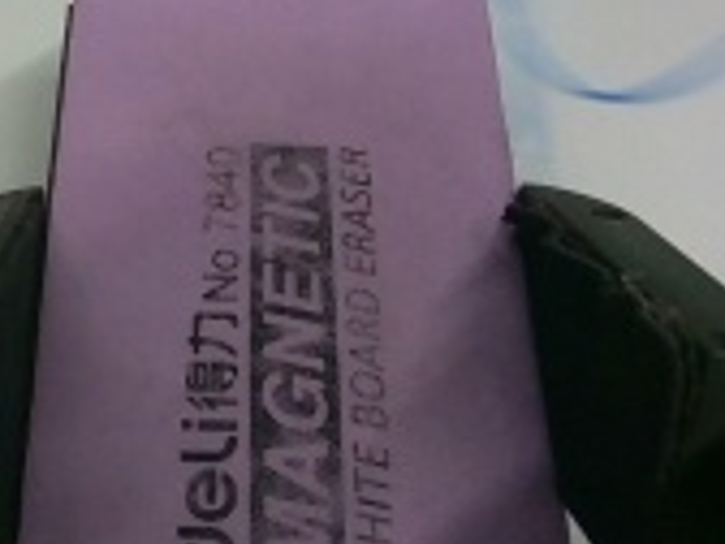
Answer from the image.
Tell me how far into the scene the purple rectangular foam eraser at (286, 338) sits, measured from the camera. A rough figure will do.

0.08 meters

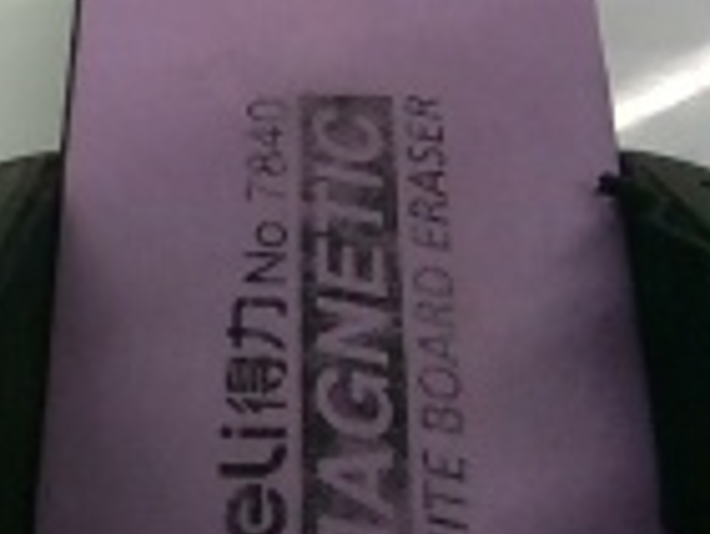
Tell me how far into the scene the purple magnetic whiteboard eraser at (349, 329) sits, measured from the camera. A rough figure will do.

0.08 meters

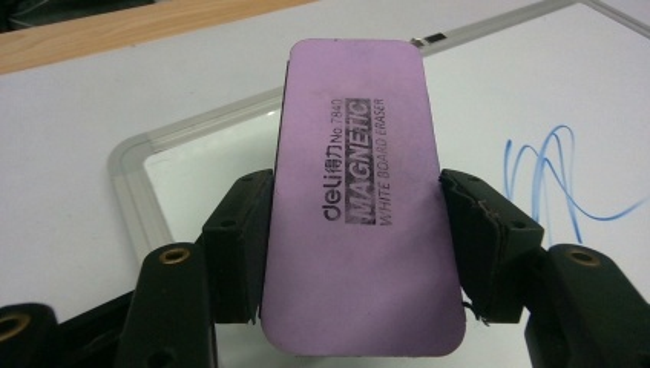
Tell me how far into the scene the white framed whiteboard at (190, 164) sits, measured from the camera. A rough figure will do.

0.19 meters

